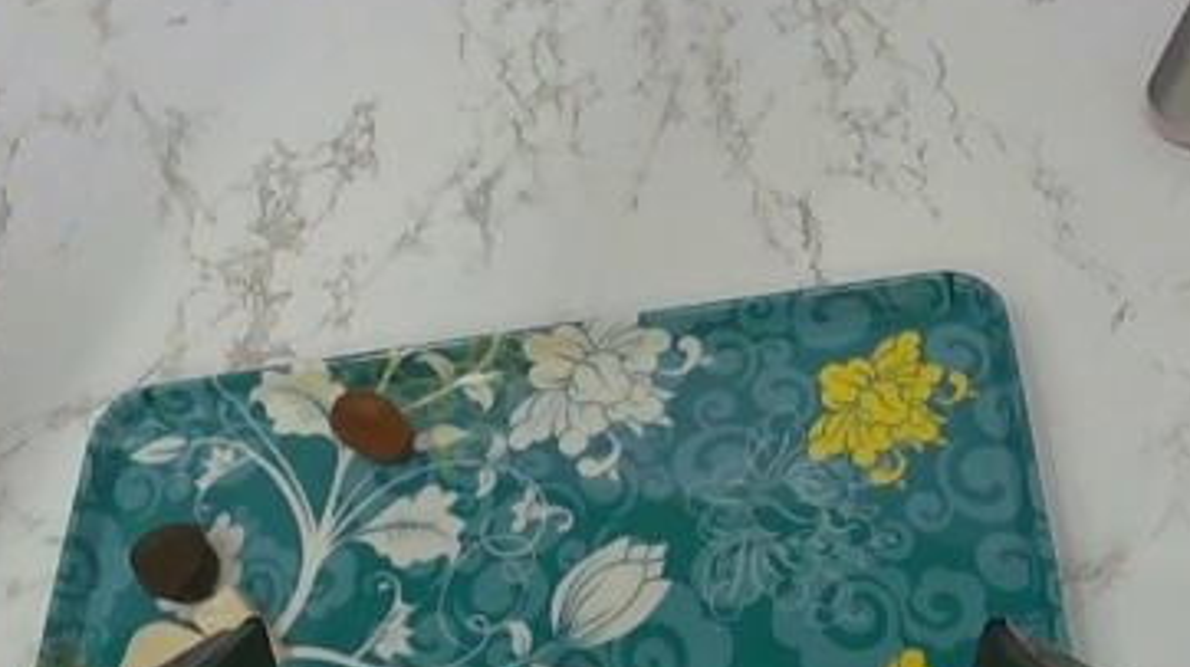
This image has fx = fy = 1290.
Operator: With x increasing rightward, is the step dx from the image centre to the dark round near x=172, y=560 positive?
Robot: no
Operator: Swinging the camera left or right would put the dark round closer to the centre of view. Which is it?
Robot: left
